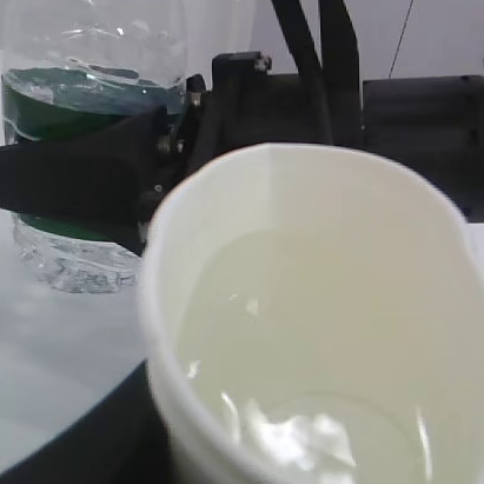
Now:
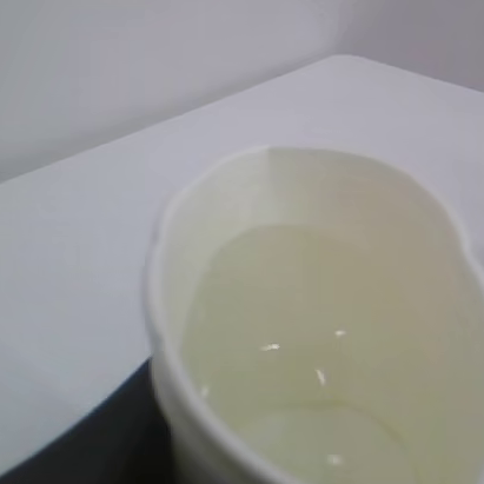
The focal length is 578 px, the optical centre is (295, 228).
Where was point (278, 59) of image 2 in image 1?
out of view
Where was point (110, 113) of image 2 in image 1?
out of view
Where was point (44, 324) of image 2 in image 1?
out of view
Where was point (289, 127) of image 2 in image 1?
out of view
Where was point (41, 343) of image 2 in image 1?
out of view
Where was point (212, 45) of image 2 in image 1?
out of view
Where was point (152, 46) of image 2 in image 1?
out of view
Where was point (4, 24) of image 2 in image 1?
out of view
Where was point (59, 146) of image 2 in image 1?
out of view
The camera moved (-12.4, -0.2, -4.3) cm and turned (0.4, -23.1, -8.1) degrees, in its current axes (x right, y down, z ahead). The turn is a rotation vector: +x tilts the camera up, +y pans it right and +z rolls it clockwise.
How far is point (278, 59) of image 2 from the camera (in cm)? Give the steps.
In image 1: out of view, so can't triangulate
Depth by eye ~ 57.2 cm
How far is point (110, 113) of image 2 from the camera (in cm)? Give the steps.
In image 1: out of view, so can't triangulate
Depth by eye ~ 42.8 cm
